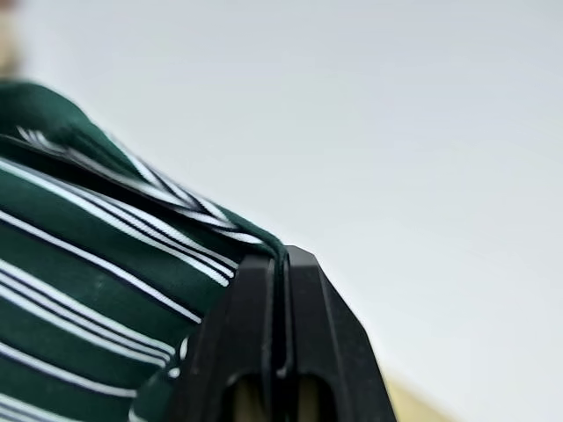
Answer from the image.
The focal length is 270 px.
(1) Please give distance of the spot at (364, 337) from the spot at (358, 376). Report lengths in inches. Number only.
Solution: 0.4
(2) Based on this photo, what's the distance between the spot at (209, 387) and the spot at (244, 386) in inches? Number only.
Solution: 0.3
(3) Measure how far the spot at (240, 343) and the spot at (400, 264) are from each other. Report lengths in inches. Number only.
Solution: 17.2
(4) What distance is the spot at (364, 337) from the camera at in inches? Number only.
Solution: 3.0
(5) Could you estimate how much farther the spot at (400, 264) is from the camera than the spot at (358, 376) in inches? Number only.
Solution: 15.3
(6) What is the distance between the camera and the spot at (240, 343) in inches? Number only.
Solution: 3.0
